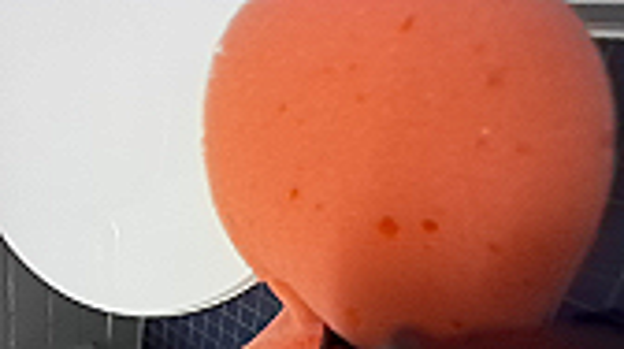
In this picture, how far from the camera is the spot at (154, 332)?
about 103.3 centimetres
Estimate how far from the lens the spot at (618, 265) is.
about 45.5 centimetres
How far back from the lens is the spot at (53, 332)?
about 82.1 centimetres
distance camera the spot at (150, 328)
about 104.1 centimetres
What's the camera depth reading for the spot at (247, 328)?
about 83.3 centimetres
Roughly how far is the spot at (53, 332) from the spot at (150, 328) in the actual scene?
about 27.8 centimetres
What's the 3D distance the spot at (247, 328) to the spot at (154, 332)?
about 40.3 centimetres
